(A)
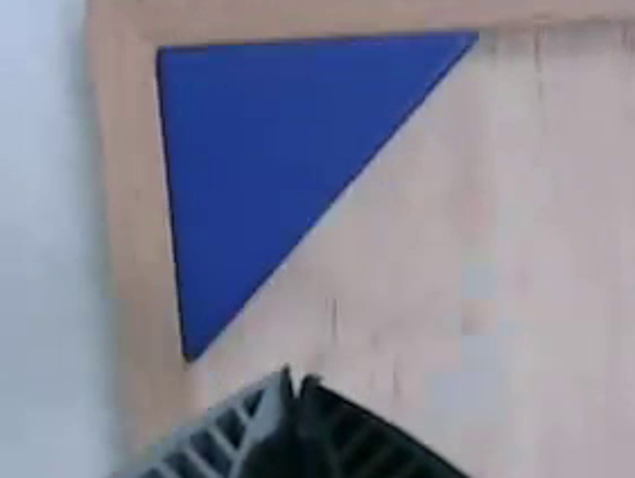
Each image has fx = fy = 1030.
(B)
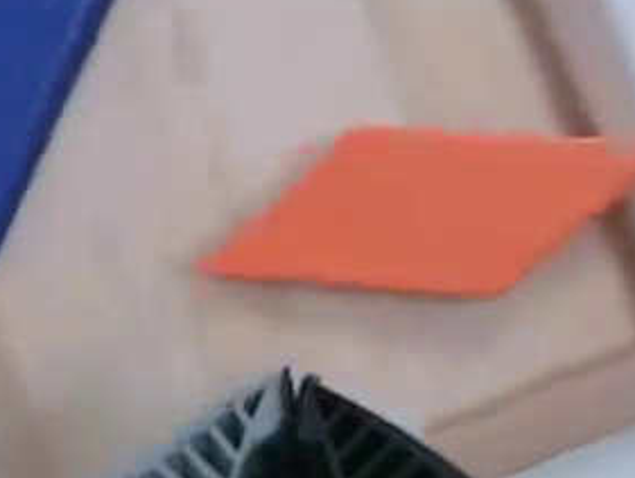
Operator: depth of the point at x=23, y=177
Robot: From where the picture was taken, the point at x=23, y=177 is about 17.0 cm away.
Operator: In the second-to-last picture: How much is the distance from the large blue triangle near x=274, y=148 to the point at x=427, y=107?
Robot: The straight-line distance between the large blue triangle near x=274, y=148 and the point at x=427, y=107 is 2.4 cm.
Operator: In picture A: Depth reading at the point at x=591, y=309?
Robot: The distance between the camera and the point at x=591, y=309 comes out to 15.9 cm.
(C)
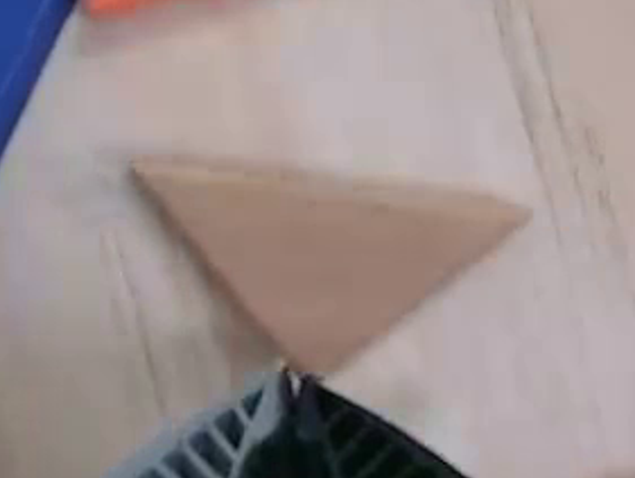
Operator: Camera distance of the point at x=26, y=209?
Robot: The point at x=26, y=209 is at a depth of 13.4 cm.
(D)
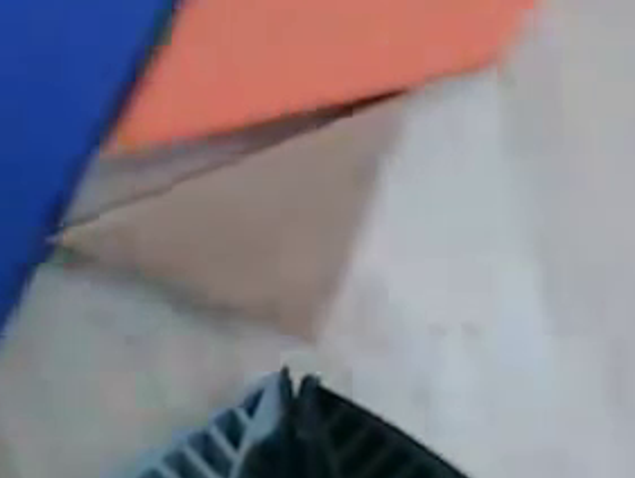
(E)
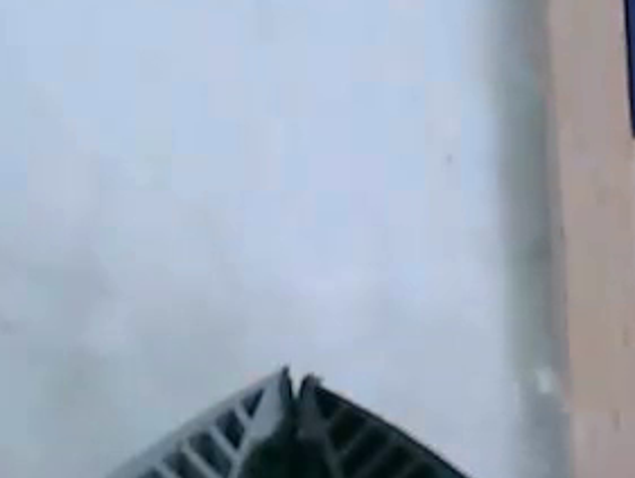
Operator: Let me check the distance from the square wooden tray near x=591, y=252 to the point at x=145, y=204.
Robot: The distance from the square wooden tray near x=591, y=252 to the point at x=145, y=204 is 6.0 cm.
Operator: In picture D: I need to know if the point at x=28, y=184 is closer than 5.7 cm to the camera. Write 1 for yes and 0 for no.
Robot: 0
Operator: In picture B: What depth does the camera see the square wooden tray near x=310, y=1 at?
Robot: Looking through the camera, the square wooden tray near x=310, y=1 is about 16.3 cm away.
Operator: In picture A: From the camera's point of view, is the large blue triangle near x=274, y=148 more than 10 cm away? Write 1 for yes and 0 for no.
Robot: 1
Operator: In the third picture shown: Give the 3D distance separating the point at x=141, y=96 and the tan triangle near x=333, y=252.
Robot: The distance from the point at x=141, y=96 to the tan triangle near x=333, y=252 is 3.1 cm.
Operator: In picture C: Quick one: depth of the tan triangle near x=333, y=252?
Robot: Looking through the camera, the tan triangle near x=333, y=252 is about 13.1 cm away.
